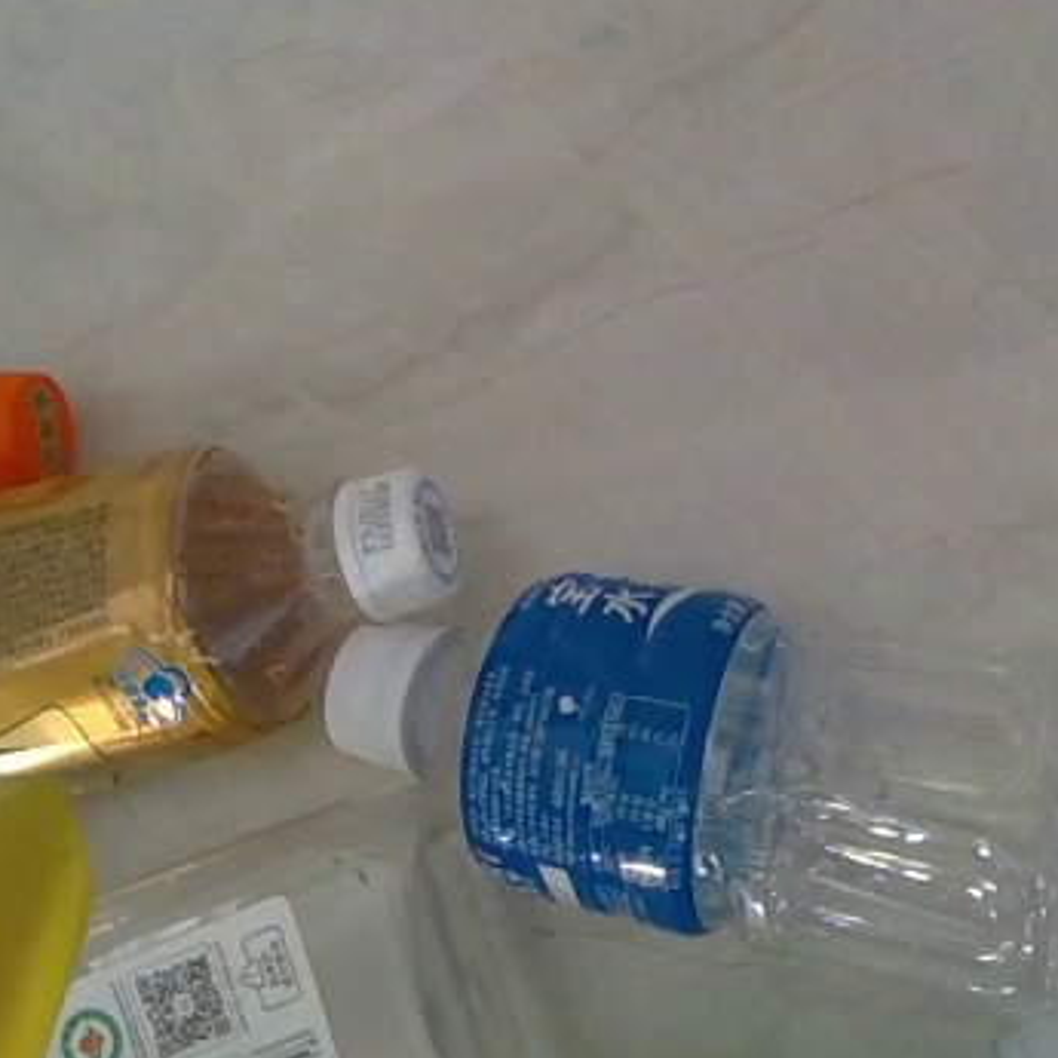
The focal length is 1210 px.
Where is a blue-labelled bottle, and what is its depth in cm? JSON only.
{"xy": [667, 762], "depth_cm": 20.8}
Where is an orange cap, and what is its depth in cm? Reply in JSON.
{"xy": [7, 430], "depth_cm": 28.9}
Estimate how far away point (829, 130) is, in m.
0.300
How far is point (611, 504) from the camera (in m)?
0.286
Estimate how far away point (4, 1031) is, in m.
0.083
